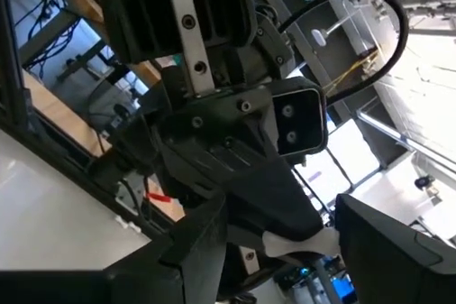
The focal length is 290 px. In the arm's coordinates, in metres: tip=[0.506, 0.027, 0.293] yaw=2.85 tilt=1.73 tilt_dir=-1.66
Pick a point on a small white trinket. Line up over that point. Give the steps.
Small white trinket: pixel (291, 243)
Going straight down, the gripper lands at: (289, 210)
Offset right in the picture: about 0.006 m
Offset up in the picture: about -0.012 m
Picture right, in the arm's axes = (cos(yaw), sin(yaw)) = (cos(2.85), sin(2.85)) = (-0.958, 0.287)
Picture up, in the arm's axes = (-sin(yaw), cos(yaw)) = (-0.287, -0.958)
Move = offset right * picture right + offset up * picture up = 0.006 * (-0.958, 0.287) + (-0.012) * (-0.287, -0.958) = (-0.002, 0.013) m
Goal = tip + move = (0.506, 0.027) + (-0.002, 0.013) = (0.504, 0.040) m
Length of the move = sqrt((-0.002)^2 + 0.013^2) = 0.013 m
Lined up already (within 0.02 m)? 0.013 < 0.02, so yes
